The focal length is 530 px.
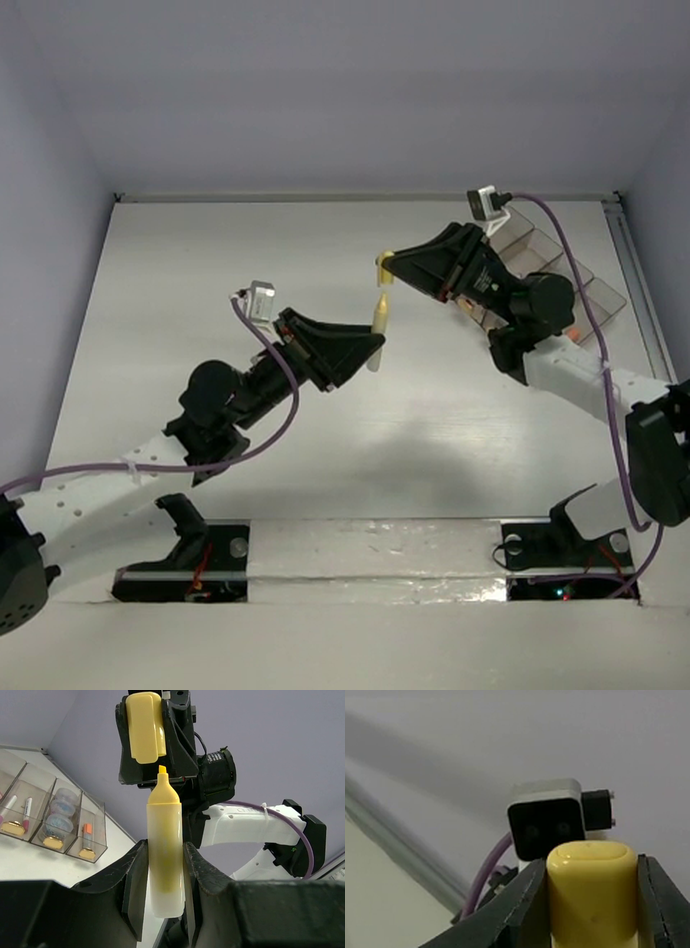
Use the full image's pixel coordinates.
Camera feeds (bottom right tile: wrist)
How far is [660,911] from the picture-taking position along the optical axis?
0.098 metres

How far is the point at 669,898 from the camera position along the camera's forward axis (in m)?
0.106

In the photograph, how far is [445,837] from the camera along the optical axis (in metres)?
0.919

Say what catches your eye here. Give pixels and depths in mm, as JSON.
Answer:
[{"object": "yellow marker cap", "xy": [592, 915], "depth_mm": 129}]

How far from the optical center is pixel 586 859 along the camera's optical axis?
12.8 centimetres

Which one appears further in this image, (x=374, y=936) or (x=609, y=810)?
(x=374, y=936)

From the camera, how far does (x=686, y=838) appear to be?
0.758 m

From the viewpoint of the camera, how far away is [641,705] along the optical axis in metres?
0.710

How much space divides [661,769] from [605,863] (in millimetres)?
640

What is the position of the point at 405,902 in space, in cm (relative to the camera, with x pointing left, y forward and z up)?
(19.7, 100.6, -15.0)

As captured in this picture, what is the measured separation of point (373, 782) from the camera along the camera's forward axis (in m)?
0.932

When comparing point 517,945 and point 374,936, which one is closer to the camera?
point 517,945

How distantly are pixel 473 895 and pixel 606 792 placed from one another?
5.05 inches

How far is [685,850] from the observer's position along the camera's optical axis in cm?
76.6

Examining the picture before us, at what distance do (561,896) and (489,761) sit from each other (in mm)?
713

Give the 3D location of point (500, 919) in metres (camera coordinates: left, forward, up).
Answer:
(0.003, 0.100, -0.019)

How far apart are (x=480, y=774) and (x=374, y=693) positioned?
207 mm

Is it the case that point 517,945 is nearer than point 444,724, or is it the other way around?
point 517,945
